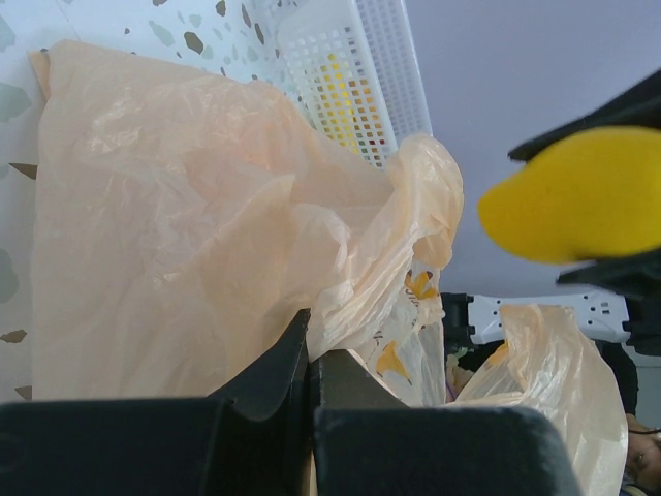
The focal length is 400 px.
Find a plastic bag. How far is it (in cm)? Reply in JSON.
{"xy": [193, 268], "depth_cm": 19.1}
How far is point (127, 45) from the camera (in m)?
0.26
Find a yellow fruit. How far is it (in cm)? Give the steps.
Position in the image: (584, 202)
Edges: (569, 137), (569, 261)
Apparent span = 261 - 137 = 124 px
Real span ≈ 6.2 cm
Distance from the camera = focal length * real span / apparent span = 400 * 6.2 / 124 = 20.0 cm
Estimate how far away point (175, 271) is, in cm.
19.1
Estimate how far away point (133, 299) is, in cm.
19.1
